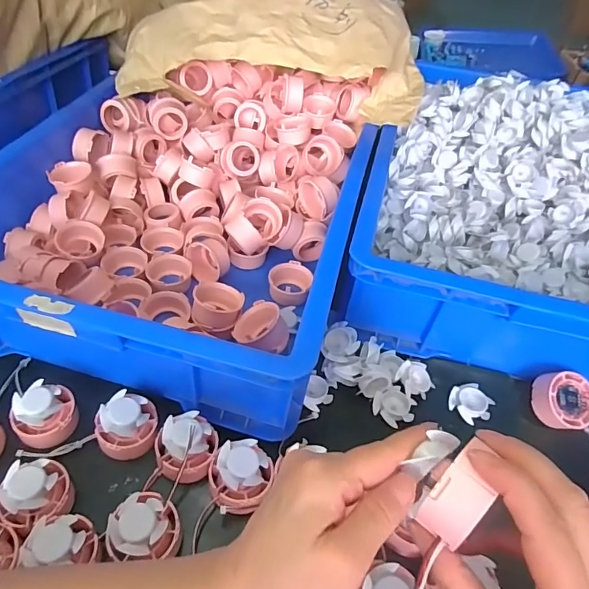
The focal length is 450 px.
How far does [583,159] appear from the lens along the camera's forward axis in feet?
2.090

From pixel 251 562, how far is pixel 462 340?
15.51 inches

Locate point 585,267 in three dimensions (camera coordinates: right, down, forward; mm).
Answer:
(360, -33, 596)

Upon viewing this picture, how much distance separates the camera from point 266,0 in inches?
23.88

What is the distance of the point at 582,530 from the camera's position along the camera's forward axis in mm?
207

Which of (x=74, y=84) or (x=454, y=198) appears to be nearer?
(x=454, y=198)

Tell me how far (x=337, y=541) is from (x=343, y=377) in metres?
0.260

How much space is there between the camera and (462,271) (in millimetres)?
568

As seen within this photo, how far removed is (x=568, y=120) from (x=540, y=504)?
618 mm

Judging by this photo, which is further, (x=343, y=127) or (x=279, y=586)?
(x=343, y=127)

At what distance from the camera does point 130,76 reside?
63.4 cm

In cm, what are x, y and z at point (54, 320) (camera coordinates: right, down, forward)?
(-19.5, 2.2, 35.4)

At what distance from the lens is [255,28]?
0.609 metres

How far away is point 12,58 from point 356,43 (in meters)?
0.489

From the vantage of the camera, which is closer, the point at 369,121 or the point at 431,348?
the point at 431,348

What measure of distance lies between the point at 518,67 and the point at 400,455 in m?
1.183

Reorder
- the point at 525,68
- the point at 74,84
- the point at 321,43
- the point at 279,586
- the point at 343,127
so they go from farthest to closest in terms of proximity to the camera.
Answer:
the point at 525,68 → the point at 74,84 → the point at 343,127 → the point at 321,43 → the point at 279,586

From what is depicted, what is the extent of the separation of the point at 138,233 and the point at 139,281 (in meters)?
0.092

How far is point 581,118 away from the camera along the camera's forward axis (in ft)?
2.167

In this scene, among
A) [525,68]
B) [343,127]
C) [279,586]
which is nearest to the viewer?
[279,586]

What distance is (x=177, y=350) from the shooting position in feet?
1.187

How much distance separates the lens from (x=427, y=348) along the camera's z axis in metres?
0.499

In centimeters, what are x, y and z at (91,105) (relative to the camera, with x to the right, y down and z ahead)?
(-28.4, -26.2, 61.6)
